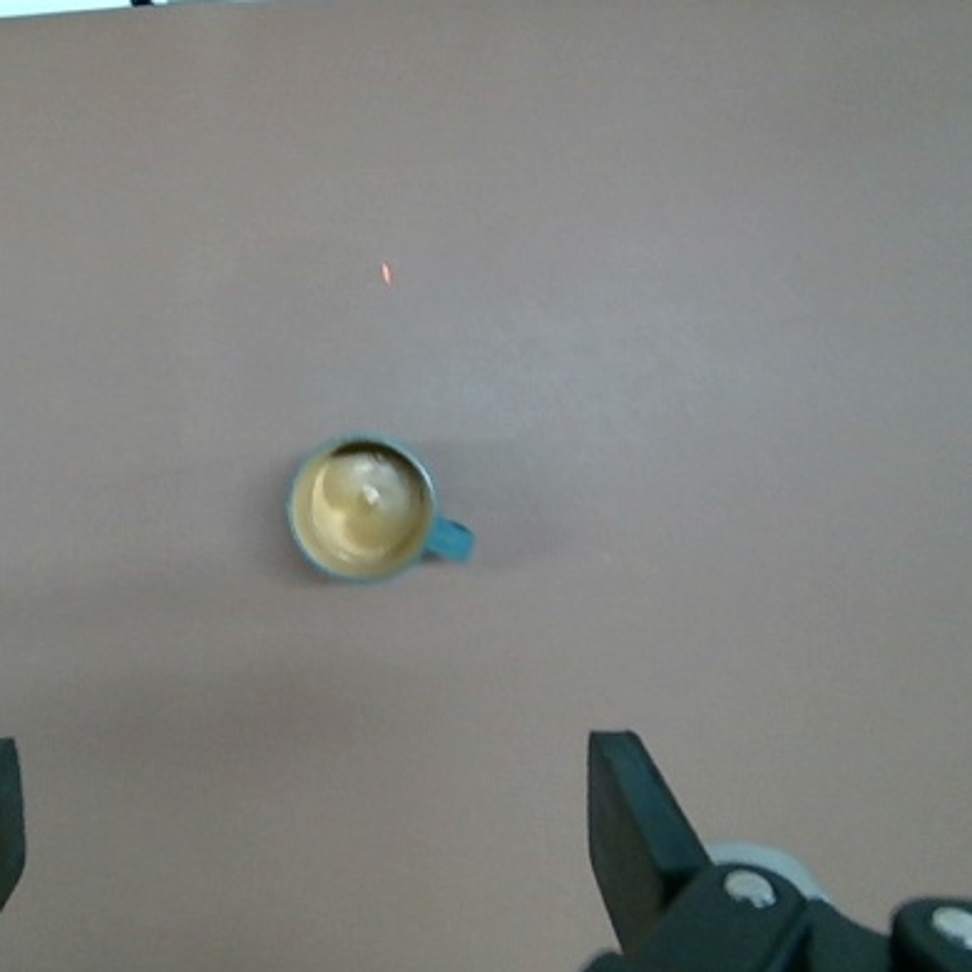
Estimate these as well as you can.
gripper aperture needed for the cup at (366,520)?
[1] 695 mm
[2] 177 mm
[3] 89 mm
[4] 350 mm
3
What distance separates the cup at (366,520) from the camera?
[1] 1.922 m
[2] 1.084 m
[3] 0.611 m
3
